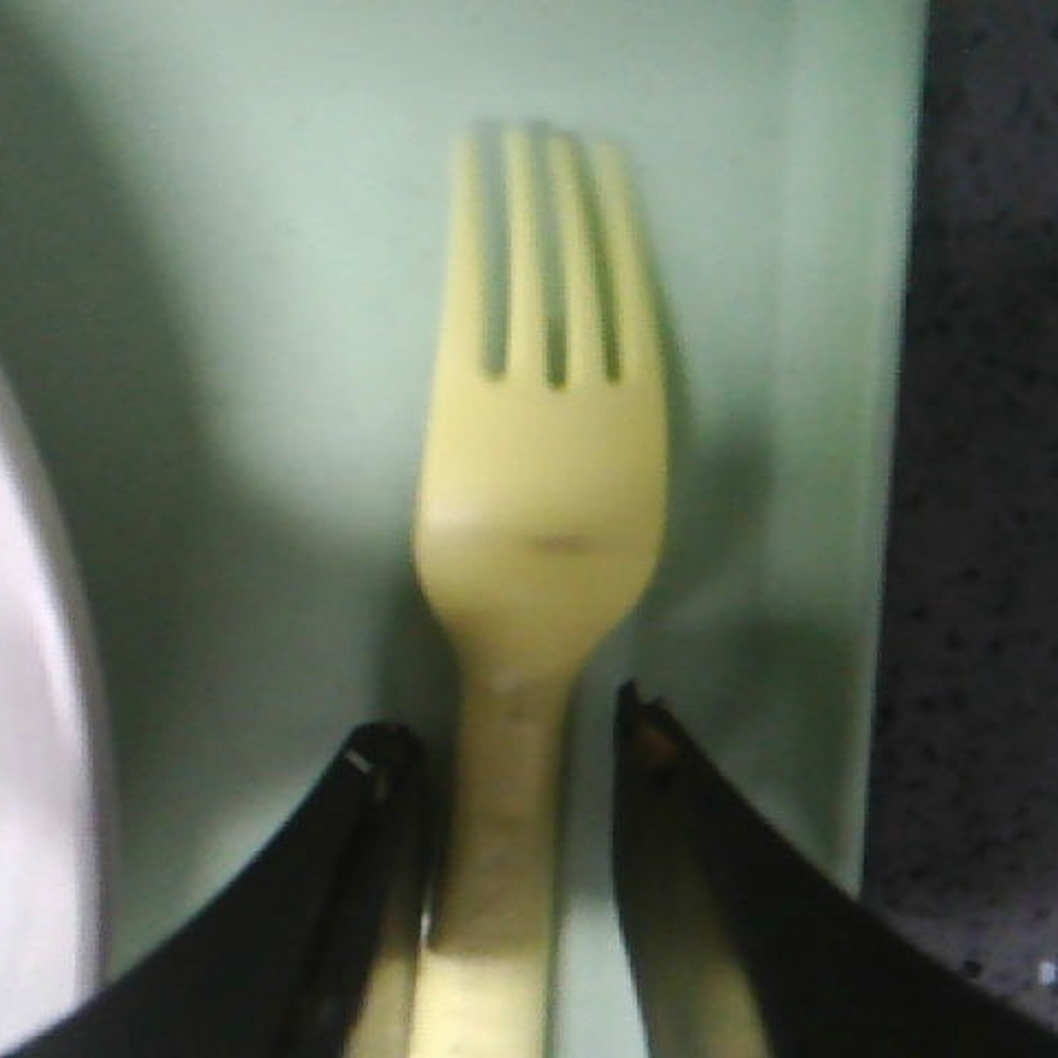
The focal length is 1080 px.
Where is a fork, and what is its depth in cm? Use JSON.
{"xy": [541, 494], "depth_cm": 11.0}
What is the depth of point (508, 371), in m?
0.111
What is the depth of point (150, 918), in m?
0.134
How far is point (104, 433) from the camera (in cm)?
12.0
